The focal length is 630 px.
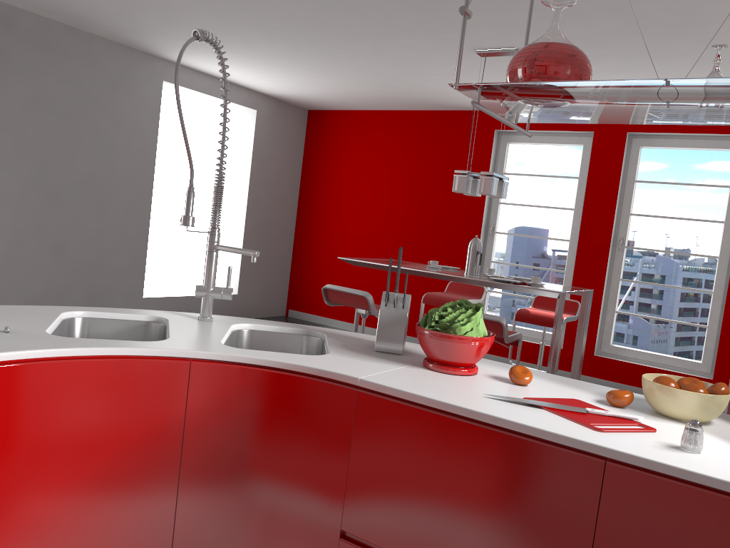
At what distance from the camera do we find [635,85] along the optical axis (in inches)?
53.3

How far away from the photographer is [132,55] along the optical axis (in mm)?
5734

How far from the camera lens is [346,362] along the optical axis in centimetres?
174

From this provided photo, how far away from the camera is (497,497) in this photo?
138 cm

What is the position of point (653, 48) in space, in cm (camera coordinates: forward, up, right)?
(405, 144, 185)

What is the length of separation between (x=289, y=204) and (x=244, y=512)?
6332 mm

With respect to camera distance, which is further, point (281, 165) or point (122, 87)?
point (281, 165)

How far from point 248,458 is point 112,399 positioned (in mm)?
383

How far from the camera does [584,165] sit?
616 centimetres

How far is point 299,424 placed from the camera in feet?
5.45

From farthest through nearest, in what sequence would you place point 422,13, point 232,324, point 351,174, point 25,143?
1. point 351,174
2. point 25,143
3. point 422,13
4. point 232,324

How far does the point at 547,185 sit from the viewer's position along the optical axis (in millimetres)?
6368

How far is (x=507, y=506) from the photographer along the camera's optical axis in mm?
1372

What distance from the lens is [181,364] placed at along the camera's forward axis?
166 cm

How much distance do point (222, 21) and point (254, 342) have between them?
3.24m

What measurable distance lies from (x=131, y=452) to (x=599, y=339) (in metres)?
5.29

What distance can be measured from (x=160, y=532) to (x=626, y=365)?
5107mm

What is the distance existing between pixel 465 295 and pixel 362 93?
7.87 feet

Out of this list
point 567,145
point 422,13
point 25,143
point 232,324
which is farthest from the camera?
point 567,145

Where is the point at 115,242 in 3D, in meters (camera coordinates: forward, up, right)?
(5.86, 0.29, -2.32)

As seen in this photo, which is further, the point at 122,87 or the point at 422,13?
the point at 122,87

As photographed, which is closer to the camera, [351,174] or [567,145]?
[567,145]

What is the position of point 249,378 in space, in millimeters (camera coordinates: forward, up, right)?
(1680, -277, -308)
